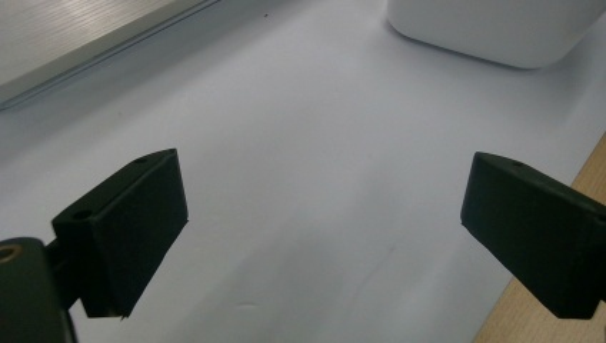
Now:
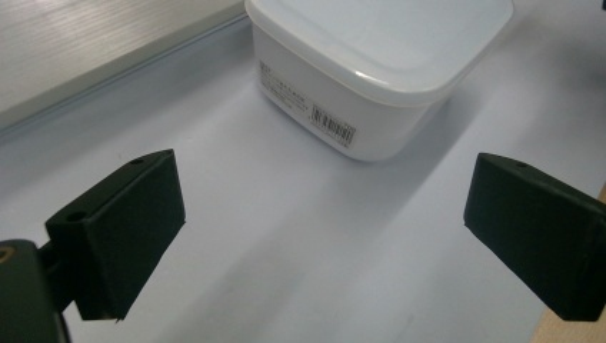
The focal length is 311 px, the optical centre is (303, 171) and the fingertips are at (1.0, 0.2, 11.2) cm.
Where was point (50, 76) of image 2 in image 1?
[59, 47]
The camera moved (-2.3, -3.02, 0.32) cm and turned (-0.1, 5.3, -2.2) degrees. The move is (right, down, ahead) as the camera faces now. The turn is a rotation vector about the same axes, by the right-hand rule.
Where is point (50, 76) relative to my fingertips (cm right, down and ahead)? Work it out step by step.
Same point in image 1: (59, 47)
Lens distortion: small
With the camera's turn undone = (59, 47) rotated by (0.1, -5.3, 2.2) degrees = (14, 25)
Parallax in y = 25 - 76 = -51 px
Pixels from centre = 25 - 171 = -146 px
Depth = (focal length * move down - pixels from centre * move ahead) / parallax = (311 * (-3.02) - (-146) * 0.32) / (-51) = (-939.22 - (-46.72)) / (-51) = -892.5 / (-51) = 17.5 cm
Right of the camera ≈ -14.4 cm
Down from the camera ≈ -5.4 cm
From the fingertips = (right, down, depth) - fingertips = (-14.4, -5.4, 17.5) - (1.0, 0.2, 11.2) = (-15.4, -5.6, 6.3) cm
Is that point where the fingertips would close? no
